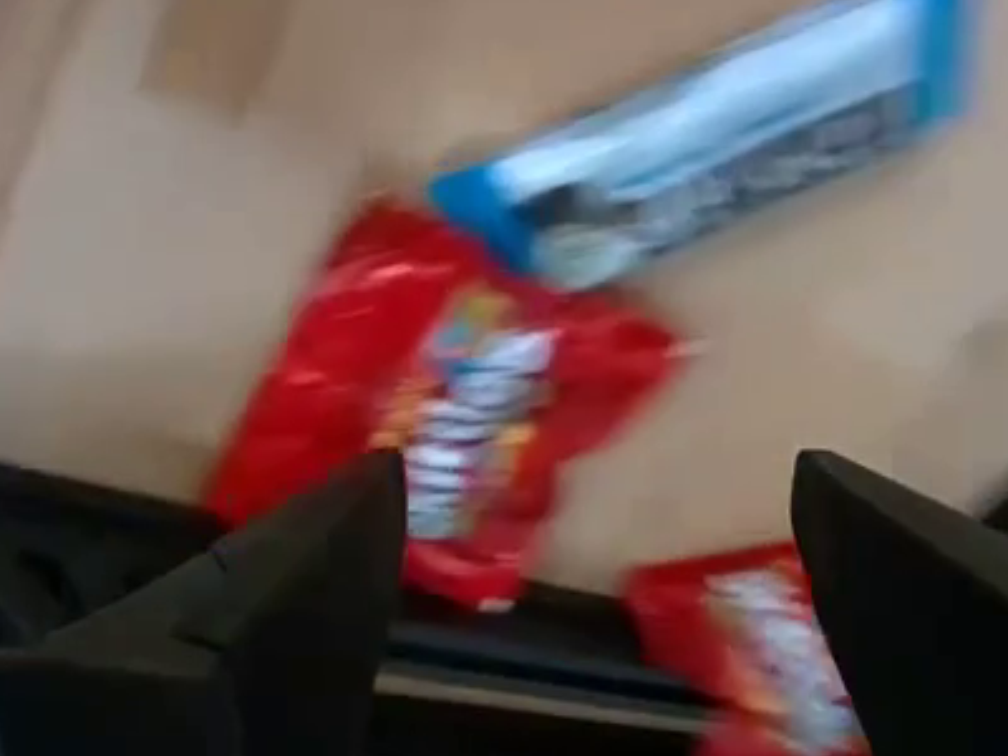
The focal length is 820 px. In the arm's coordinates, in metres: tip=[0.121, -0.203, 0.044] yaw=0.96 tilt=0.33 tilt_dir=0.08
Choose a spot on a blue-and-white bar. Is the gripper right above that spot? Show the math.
Blue-and-white bar: at (716, 117)
Spot straight below the gripper: (531, 304)
Gap right in the image ≈ 0.030 m
Gap up in the image ≈ 0.033 m
Image right, in the arm's axes = (cos(yaw), sin(yaw)) = (cos(0.96), sin(0.96)) = (0.574, 0.819)
Image up, in the arm's axes = (-sin(yaw), cos(yaw)) = (-0.819, 0.574)
Move = gap right * image right + gap up * image up = 0.030 * (0.574, 0.819) + 0.033 * (-0.819, 0.574) = (-0.010, 0.044) m
Goal = tip + move = (0.121, -0.203) + (-0.010, 0.044) = (0.111, -0.159) m
Length of the move = sqrt((-0.010)^2 + 0.044^2) = 0.045 m
Lined up (within 0.02 m)? 0.045 >= 0.02, so no
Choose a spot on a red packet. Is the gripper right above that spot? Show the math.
Red packet: at (454, 417)
Spot straight below the gripper: (531, 304)
Gap right in the image ≈ -0.016 m
Gap up in the image ≈ -0.024 m
Image right, in the arm's axes = (cos(yaw), sin(yaw)) = (cos(0.96), sin(0.96)) = (0.574, 0.819)
Image up, in the arm's axes = (-sin(yaw), cos(yaw)) = (-0.819, 0.574)
Move = gap right * image right + gap up * image up = -0.016 * (0.574, 0.819) + (-0.024) * (-0.819, 0.574) = (0.010, -0.027) m
Goal = tip + move = (0.121, -0.203) + (0.010, -0.027) = (0.131, -0.230) m
Length of the move = sqrt(0.010^2 + (-0.027)^2) = 0.029 m
Lined up (within 0.02 m)? 0.029 >= 0.02, so no
